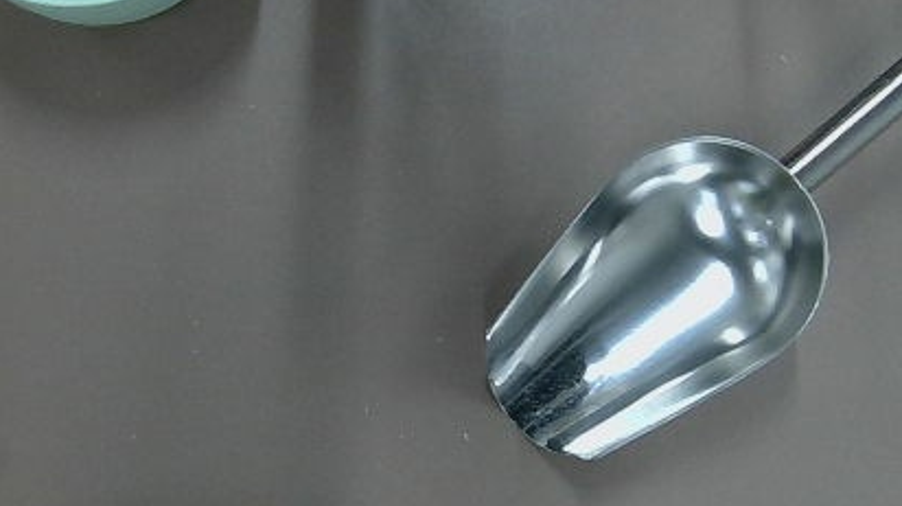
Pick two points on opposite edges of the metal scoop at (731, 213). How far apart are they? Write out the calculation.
True size: about 8.7 cm
Opposite edges: (666, 147), (819, 301)
Size in the image = sqrt((819 - 666)^2 + (301 - 147)^2) = 217 px
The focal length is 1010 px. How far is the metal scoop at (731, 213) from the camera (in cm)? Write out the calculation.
Distance from the camera = focal length * true size / size in the image = 1010 * 8.7 / 217 = 40.5 cm
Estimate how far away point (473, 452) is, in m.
0.429
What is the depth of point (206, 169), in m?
0.450
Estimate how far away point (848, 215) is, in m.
0.451
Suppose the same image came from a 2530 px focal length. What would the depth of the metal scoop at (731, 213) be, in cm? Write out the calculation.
Distance from the camera = focal length * true size / size in the image = 2530 * 8.7 / 217 = 101.4 cm
